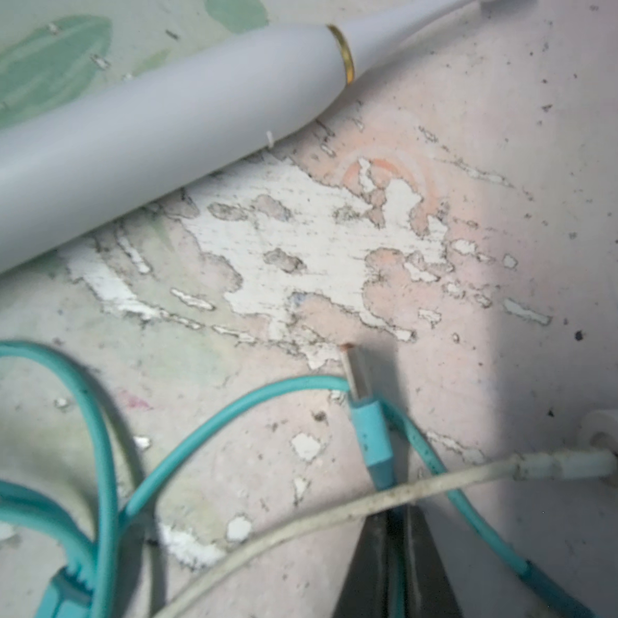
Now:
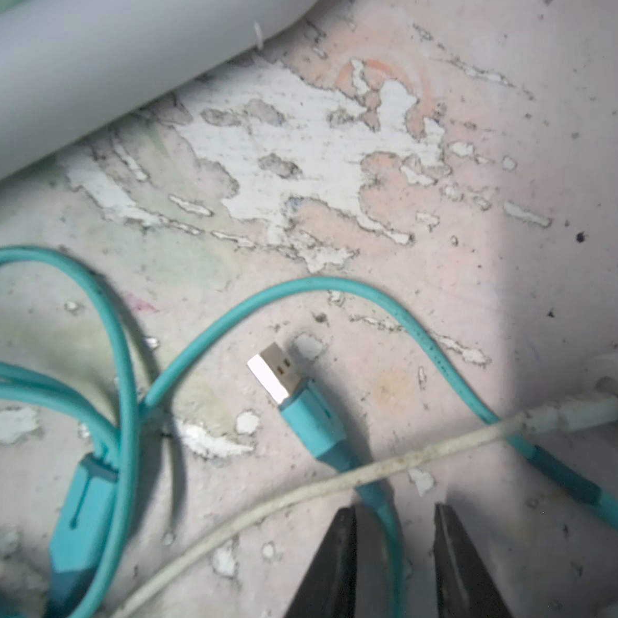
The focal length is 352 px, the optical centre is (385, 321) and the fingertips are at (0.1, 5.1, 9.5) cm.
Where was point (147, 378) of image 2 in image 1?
[132, 482]
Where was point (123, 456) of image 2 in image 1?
[99, 572]
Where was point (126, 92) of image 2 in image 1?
[135, 193]
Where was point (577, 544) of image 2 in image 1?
out of view
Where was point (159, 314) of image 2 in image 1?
[153, 411]
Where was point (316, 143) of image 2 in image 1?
[321, 239]
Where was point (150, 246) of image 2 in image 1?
[148, 340]
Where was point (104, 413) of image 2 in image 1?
[83, 525]
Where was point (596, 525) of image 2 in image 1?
out of view
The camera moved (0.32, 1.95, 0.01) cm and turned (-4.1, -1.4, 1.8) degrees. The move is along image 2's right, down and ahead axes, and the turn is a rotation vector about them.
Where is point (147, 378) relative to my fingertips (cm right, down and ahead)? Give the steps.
Same point in image 1: (132, 482)
Lens distortion: small
Corrected for the turn = (132, 482) rotated by (4.1, 1.4, -1.8) degrees = (157, 457)
Disparity in y = 457 − 378 = 79 px
Pixels from centre = 457 − 321 = 136 px
Depth = (focal length × move down − pixels from centre × move ahead) / disparity = (352 × 1.95 − 136 × 0.01) / 79 = (686.4 − 1.36) / 79 = 685.04 / 79 = 8.7 cm
Right of the camera = (x − centre x) × depth / focal length = (147 − 385) × 8.7 / 352 = -5.9 cm
Down from the camera = (y − centre y) × depth / focal length = (378 − 321) × 8.7 / 352 = 1.4 cm
Offset = (right, down, depth) − fingertips = (-5.9, 1.4, 8.7) − (0.1, 5.1, 9.5) = (-6.0, -3.7, -0.8) cm
If I closed now, would that point be between the fingertips? no
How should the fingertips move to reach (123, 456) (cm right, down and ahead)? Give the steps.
Same point in image 1: (99, 572)
Lens distortion: small
Corrected for the turn = (99, 572) rotated by (4.1, 1.4, -1.8) degrees = (133, 540)
Disparity in y = 540 − 456 = 84 px
Pixels from centre = 540 − 321 = 219 px
Depth = (focal length × move down − pixels from centre × move ahead) / disparity = (352 × 1.95 − 219 × 0.01) / 84 = (686.4 − 2.19) / 84 = 684.21 / 84 = 8.1 cm
Right of the camera ≈ -6.1 cm
Down from the camera ≈ 2.9 cm
Offset = (right, down, depth) − fingertips = (-6.1, 2.9, 8.1) − (0.1, 5.1, 9.5) = (-6.2, -2.2, -1.4) cm
If I closed now, would that point be between the fingertips? no
